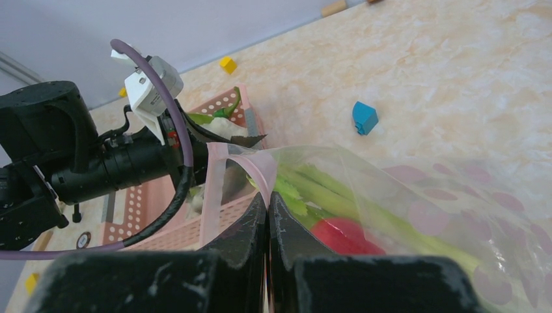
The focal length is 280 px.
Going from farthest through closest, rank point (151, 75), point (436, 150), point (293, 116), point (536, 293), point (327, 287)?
point (293, 116) > point (436, 150) > point (536, 293) > point (151, 75) > point (327, 287)

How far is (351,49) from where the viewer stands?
504mm

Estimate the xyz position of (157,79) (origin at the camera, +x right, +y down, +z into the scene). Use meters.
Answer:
(-0.100, -0.067, 0.235)

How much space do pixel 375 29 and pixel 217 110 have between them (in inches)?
12.50

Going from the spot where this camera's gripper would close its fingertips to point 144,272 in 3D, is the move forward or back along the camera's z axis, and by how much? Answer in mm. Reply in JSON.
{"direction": "back", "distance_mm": 117}

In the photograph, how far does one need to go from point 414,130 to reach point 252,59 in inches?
14.93

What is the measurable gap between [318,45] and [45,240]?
750mm

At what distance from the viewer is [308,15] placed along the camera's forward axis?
1.998 feet

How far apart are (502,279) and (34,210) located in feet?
1.48

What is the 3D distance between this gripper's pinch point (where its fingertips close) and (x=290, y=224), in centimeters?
5.1

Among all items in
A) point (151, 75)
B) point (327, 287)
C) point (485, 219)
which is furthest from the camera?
point (485, 219)

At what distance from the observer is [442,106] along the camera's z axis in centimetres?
38.4

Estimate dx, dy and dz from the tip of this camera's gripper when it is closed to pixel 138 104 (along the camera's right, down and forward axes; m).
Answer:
(-0.118, -0.069, 0.101)

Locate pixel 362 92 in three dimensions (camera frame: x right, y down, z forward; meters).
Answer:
(0.138, -0.105, 0.451)

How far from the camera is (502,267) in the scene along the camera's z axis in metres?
0.28

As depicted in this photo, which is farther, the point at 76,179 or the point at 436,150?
the point at 436,150

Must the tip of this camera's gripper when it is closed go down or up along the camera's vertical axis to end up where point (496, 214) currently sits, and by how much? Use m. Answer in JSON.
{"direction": "down", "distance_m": 0.040}

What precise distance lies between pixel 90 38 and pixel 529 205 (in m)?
0.88

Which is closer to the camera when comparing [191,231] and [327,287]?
[327,287]

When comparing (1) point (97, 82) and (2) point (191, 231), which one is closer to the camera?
(2) point (191, 231)

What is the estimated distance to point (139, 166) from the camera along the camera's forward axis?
29.2 cm

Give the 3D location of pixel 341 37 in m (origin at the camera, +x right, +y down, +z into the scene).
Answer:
(0.123, -0.228, 0.529)

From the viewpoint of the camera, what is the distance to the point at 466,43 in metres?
0.41

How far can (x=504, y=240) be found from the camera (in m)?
0.29

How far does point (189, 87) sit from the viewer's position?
2.217 ft

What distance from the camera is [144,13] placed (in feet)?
2.01

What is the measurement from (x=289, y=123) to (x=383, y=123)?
154mm
